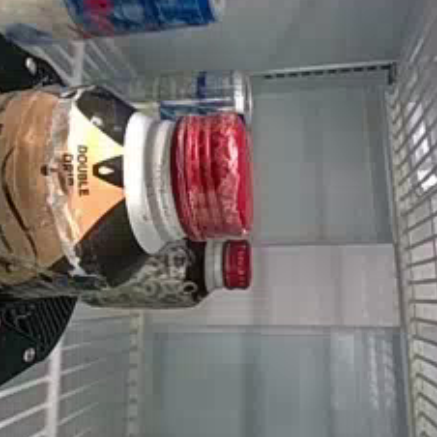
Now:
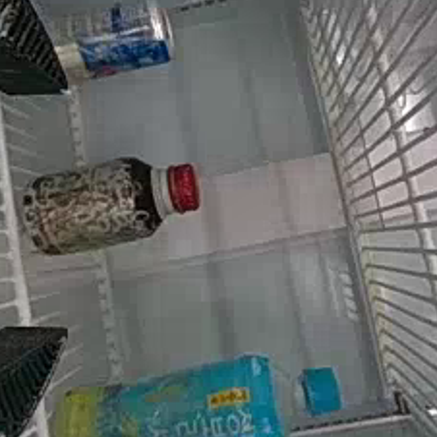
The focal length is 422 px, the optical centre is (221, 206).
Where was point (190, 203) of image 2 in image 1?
[240, 283]
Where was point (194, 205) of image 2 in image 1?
[244, 284]
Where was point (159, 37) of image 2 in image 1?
[239, 109]
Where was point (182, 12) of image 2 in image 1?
[266, 80]
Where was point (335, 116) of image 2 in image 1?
[405, 206]
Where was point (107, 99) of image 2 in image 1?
hidden
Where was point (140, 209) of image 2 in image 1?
[189, 280]
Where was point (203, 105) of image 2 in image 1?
[270, 172]
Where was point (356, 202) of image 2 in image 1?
[416, 304]
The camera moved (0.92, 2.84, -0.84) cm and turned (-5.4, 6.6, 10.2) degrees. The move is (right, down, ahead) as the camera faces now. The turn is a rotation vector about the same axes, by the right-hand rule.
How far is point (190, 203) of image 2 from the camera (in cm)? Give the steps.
In image 1: (240, 283)
Lens distortion: small
With the camera's turn undone = (240, 283) rotated by (5.4, -6.6, -10.2) degrees = (201, 242)
Parallax in y = 242 - 203 = 39 px
Pixels from centre = 242 - 206 = 36 px
Depth = (focal length * move down - pixels from centre * move ahead) / parallax = (422 * 2.84 - 36 * (-0.84)) / 39 = (1198.48 - (-30.24)) / 39 = 1228.72 / 39 = 31.5 cm
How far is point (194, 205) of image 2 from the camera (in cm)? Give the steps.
In image 1: (244, 284)
Lens distortion: small
With the camera's turn undone = (244, 284) rotated by (5.4, -6.6, -10.2) degrees = (205, 243)
Parallax in y = 243 - 205 = 38 px
Pixels from centre = 243 - 206 = 37 px
Depth = (focal length * move down - pixels from centre * move ahead) / parallax = (422 * 2.84 - 37 * (-0.84)) / 38 = (1198.48 - (-31.08)) / 38 = 1229.56 / 38 = 32.4 cm
